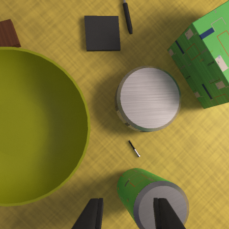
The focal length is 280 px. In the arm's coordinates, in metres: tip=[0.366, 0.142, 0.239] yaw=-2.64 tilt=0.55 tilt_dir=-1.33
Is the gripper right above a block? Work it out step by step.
Block: at (6, 34)
Where the gripper would land: (99, 163)
Error right in the picture ~ -0.116 m
Error up in the picture ~ 0.163 m
Picture right, in the arm's axes = (cos(yaw), sin(yaw)) = (cos(-2.64), sin(-2.64)) = (-0.877, -0.481)
Picture up, in the arm's axes = (-sin(yaw), cos(yaw)) = (0.481, -0.877)
Move = error right * picture right + error up * picture up = -0.116 * (-0.877, -0.481) + 0.163 * (0.481, -0.877) = (0.180, -0.087) m
New position = tip + move = (0.366, 0.142) + (0.180, -0.087) = (0.546, 0.055) m
Distance to move = sqrt(0.180**2 + (-0.087)**2) = 0.200 m
Lined up (within 0.02 m)? 0.200 >= 0.02, so no
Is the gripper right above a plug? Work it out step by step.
Plug: at (127, 17)
Where the gripper would land: (99, 163)
Error right in the picture ~ 0.037 m
Error up in the picture ~ 0.197 m
Picture right, in the arm's axes = (cos(yaw), sin(yaw)) = (cos(-2.64), sin(-2.64)) = (-0.877, -0.481)
Picture up, in the arm's axes = (-sin(yaw), cos(yaw)) = (0.481, -0.877)
Move = error right * picture right + error up * picture up = 0.037 * (-0.877, -0.481) + 0.197 * (0.481, -0.877) = (0.062, -0.191) m
New position = tip + move = (0.366, 0.142) + (0.062, -0.191) = (0.428, -0.049) m
Distance to move = sqrt(0.062**2 + (-0.191)**2) = 0.201 m
Lined up (within 0.02 m)? 0.201 >= 0.02, so no
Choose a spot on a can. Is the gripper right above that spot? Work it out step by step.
Can: at (142, 194)
Where the gripper would land: (99, 163)
Error right in the picture ~ 0.031 m
Error up in the picture ~ -0.018 m
Picture right, in the arm's axes = (cos(yaw), sin(yaw)) = (cos(-2.64), sin(-2.64)) = (-0.877, -0.481)
Picture up, in the arm's axes = (-sin(yaw), cos(yaw)) = (0.481, -0.877)
Move = error right * picture right + error up * picture up = 0.031 * (-0.877, -0.481) + (-0.018) * (0.481, -0.877) = (-0.036, 0.001) m
New position = tip + move = (0.366, 0.142) + (-0.036, 0.001) = (0.330, 0.143) m
Distance to move = sqrt((-0.036)**2 + 0.001**2) = 0.036 m
Lined up (within 0.02 m)? 0.036 >= 0.02, so no
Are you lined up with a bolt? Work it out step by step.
Bolt: at (134, 149)
Where the gripper would land: (99, 163)
Error right in the picture ~ 0.048 m
Error up in the picture ~ 0.018 m
Picture right, in the arm's axes = (cos(yaw), sin(yaw)) = (cos(-2.64), sin(-2.64)) = (-0.877, -0.481)
Picture up, in the arm's axes = (-sin(yaw), cos(yaw)) = (0.481, -0.877)
Move = error right * picture right + error up * picture up = 0.048 * (-0.877, -0.481) + 0.018 * (0.481, -0.877) = (-0.033, -0.039) m
New position = tip + move = (0.366, 0.142) + (-0.033, -0.039) = (0.333, 0.103) m
Distance to move = sqrt((-0.033)**2 + (-0.039)**2) = 0.051 m
Lined up (within 0.02 m)? 0.051 >= 0.02, so no
